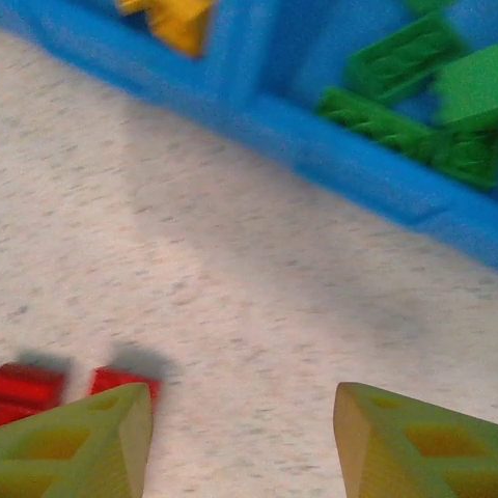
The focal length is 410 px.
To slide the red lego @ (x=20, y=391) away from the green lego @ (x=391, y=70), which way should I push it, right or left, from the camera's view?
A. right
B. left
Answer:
B
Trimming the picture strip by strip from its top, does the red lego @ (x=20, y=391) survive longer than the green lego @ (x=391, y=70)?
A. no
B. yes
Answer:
B
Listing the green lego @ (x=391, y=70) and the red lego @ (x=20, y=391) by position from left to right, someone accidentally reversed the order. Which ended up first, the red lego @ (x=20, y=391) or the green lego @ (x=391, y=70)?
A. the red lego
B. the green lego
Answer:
B
